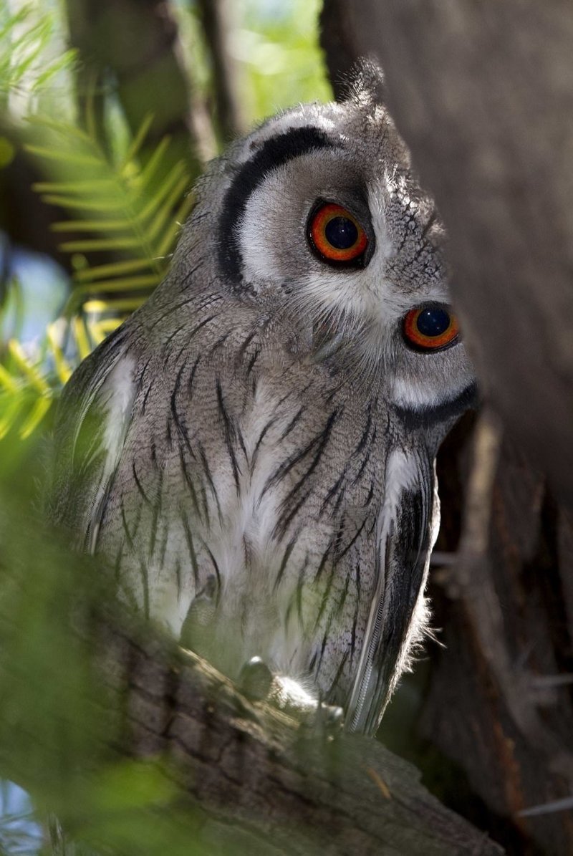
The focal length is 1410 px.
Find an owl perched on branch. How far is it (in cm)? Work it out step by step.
Pixel: (278, 411)
Edge pixels: (237, 672), (366, 66)
Apparent size = sqrt((366 - 237)^2 + (672 - 66)^2) = 620 px
True size ≈ 17.5 cm
Depth = focal length * true size / apparent size = 1410 * 17.5 / 620 = 39.8 cm
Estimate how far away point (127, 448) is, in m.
0.40
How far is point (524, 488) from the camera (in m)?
0.45
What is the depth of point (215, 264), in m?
0.41
